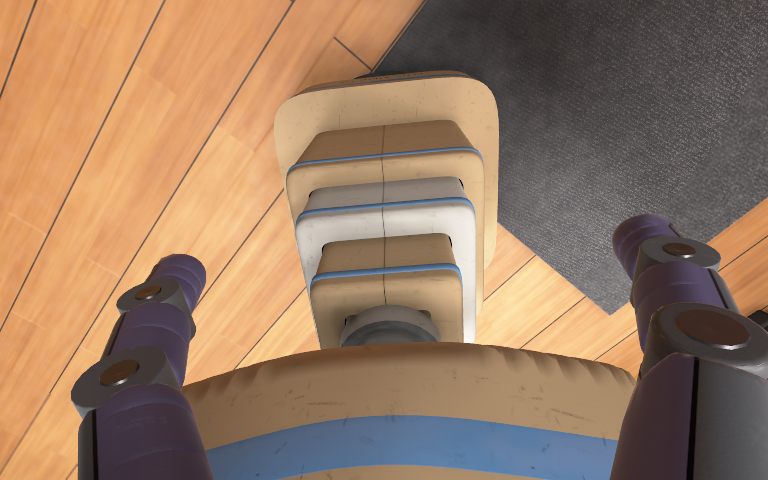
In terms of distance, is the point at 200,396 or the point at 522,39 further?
the point at 522,39

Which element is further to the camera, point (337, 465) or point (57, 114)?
point (57, 114)

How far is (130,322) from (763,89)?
144.3cm

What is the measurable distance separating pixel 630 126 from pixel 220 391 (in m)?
1.164

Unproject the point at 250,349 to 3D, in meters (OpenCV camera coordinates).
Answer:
(-0.472, 0.387, 1.469)

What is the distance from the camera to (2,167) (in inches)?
46.54

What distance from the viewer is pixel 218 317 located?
1.408 meters

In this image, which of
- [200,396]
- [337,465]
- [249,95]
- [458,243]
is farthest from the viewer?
[249,95]

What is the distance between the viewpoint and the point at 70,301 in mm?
1388

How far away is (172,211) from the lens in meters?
1.235

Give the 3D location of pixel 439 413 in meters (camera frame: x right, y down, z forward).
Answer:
(0.037, 0.115, 0.276)

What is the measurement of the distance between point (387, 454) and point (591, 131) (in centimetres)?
109.0

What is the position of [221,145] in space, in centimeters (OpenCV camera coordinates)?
(-44.8, -26.0, 114.4)

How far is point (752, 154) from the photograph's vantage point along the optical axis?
3.668 ft

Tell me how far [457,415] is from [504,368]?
6.1 centimetres

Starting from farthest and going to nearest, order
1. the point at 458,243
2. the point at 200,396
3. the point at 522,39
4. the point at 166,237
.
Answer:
the point at 166,237 → the point at 522,39 → the point at 458,243 → the point at 200,396

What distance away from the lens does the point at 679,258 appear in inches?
4.04

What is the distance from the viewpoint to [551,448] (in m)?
0.265

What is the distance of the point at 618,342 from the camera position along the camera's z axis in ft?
4.689

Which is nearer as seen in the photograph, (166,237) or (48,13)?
(48,13)

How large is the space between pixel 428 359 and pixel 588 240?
109.2 centimetres

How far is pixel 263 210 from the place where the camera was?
1.229 meters

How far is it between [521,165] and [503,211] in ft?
0.461
